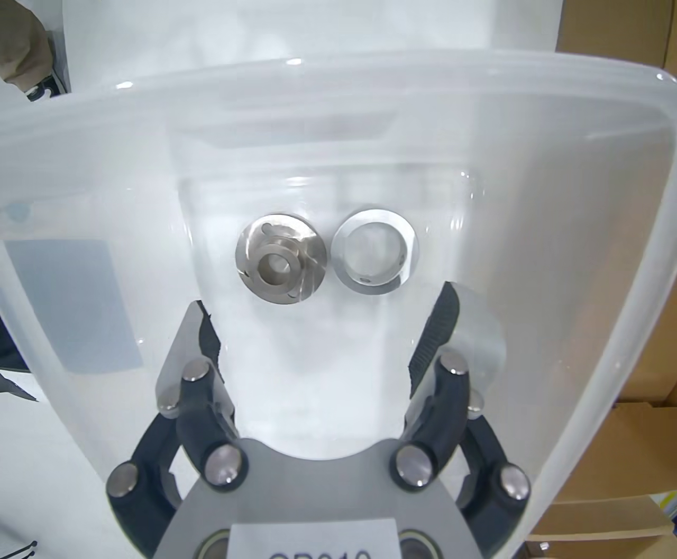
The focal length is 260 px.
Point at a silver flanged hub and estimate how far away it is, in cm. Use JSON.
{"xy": [281, 255], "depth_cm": 15.6}
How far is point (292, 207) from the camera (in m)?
0.15
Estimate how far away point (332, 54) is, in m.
0.12
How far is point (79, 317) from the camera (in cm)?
17.7
